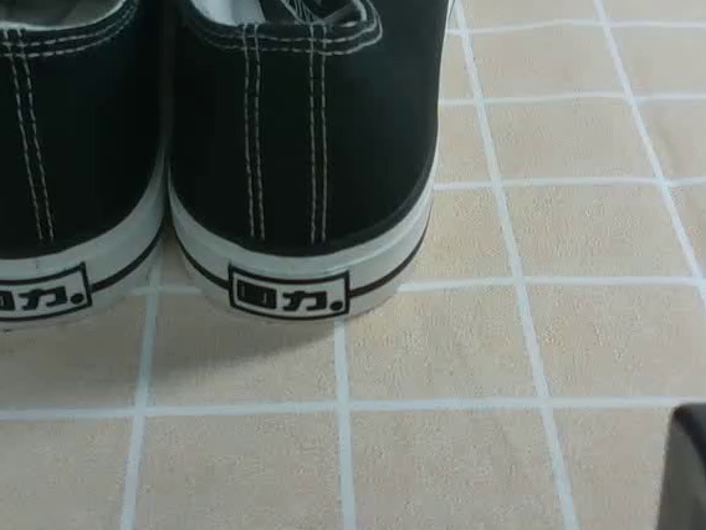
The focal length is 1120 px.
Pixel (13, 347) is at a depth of twenty-nine centimetres.
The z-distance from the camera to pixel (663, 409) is twenty-eight centimetres.
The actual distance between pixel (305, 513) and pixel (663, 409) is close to nine centimetres.
